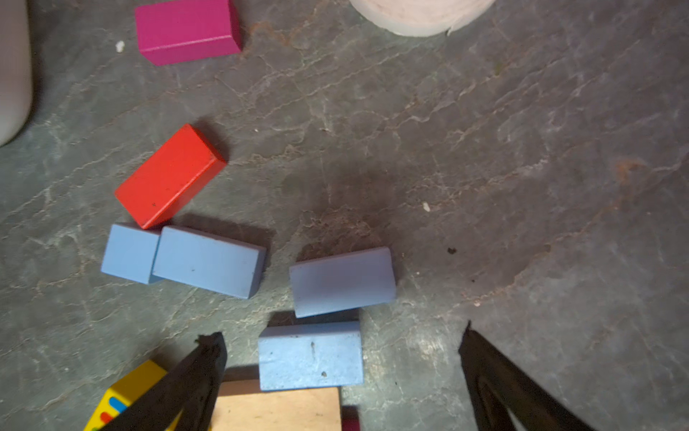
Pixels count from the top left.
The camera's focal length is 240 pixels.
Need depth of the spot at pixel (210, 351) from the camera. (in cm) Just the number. 8.6
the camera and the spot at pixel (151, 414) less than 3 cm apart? Nope.
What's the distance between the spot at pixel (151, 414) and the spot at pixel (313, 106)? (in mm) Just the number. 154
